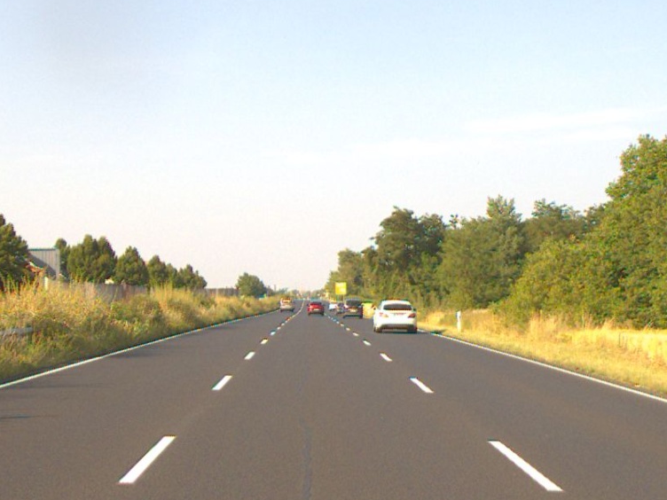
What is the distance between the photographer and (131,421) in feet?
56.2

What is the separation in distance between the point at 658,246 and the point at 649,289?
239 centimetres

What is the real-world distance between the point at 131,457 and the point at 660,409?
924 cm

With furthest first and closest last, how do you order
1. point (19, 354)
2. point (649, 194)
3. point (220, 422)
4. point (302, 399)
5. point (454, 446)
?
point (649, 194)
point (19, 354)
point (302, 399)
point (220, 422)
point (454, 446)

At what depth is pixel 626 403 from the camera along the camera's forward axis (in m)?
21.0

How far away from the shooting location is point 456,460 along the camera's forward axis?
13.3m

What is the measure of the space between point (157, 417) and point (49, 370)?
34.8 ft

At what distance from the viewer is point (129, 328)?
1771 inches

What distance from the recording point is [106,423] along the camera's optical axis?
1695 cm

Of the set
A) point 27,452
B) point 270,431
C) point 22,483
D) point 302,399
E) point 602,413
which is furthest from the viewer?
point 302,399

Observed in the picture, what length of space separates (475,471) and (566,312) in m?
52.3

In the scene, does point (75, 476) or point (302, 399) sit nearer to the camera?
point (75, 476)

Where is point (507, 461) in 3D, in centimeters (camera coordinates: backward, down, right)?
(-1303, 184, 159)

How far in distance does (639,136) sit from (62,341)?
5081 cm

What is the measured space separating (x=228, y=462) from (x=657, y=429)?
5.87 metres

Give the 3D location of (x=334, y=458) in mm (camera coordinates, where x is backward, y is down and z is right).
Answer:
(-13406, 1870, 16)

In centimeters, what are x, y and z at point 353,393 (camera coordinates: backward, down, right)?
(-2259, 215, 32)

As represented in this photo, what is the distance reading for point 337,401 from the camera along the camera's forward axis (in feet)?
67.6

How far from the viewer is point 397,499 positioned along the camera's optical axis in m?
10.7

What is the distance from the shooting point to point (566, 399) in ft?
71.8

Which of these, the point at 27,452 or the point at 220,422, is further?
the point at 220,422

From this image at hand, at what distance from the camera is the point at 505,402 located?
20.8 m

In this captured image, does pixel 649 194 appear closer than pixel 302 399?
No
